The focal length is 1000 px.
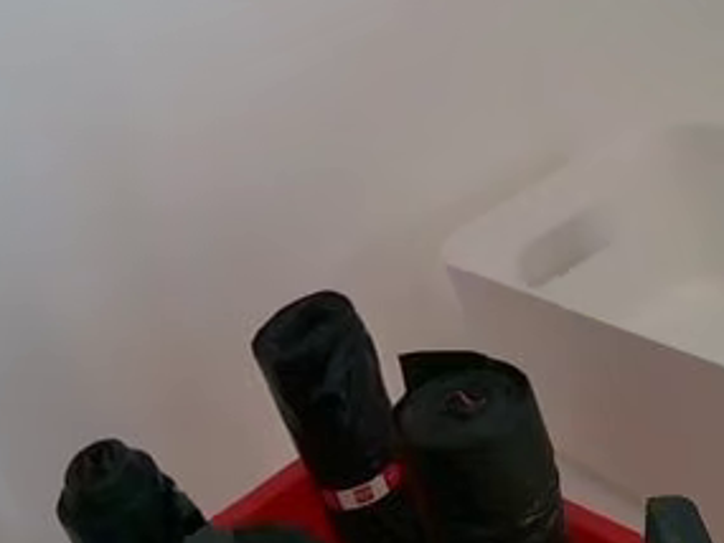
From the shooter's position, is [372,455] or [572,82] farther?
[572,82]

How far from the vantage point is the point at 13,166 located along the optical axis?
473 millimetres

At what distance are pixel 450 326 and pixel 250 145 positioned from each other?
0.608ft

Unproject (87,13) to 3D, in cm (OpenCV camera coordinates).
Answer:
(-13.1, -12.3, 47.8)

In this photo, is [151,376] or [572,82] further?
[572,82]

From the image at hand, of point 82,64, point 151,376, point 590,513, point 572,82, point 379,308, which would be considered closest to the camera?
point 590,513

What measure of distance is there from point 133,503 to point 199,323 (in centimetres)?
20.2

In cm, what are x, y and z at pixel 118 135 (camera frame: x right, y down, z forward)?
(-12.0, -6.7, 49.7)

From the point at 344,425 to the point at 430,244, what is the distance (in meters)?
0.241

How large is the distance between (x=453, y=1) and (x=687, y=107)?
0.227 meters

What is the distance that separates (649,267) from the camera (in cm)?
62.0

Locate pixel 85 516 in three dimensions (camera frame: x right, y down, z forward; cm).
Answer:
(-9.3, 8.2, 34.4)

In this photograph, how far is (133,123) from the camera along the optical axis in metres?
0.501

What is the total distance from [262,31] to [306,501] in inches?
9.52

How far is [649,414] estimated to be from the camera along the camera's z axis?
1.415 feet

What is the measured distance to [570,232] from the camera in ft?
1.962

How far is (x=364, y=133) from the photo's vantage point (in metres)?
0.575

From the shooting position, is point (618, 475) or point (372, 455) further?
point (618, 475)

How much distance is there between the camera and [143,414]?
534 millimetres

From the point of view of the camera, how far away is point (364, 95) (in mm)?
570

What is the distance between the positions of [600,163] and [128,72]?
28.3 centimetres

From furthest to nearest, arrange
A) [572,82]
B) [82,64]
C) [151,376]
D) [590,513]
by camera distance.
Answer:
[572,82] > [151,376] > [82,64] > [590,513]

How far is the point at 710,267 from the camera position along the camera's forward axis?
0.618 meters
